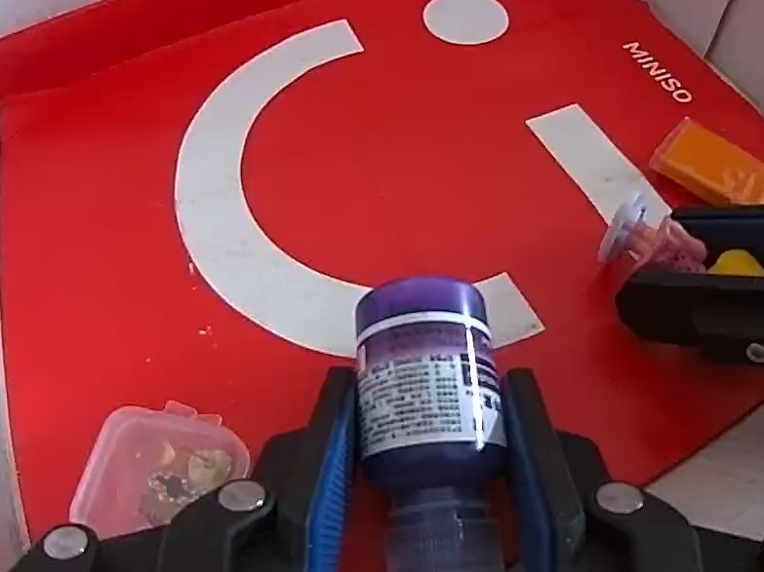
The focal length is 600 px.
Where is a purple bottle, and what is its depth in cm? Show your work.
Location: (430, 418)
Edges: (359, 439), (503, 424)
Span in pixels = √((503 − 359)² + (439 − 424)²) = 145 px
True span ≈ 2.5 cm
Distance from the camera = focal length × true span / span in pixels = 600 × 2.5 / 145 = 10.3 cm
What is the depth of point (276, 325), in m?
0.140
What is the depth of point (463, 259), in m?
0.154
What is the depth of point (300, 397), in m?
0.130
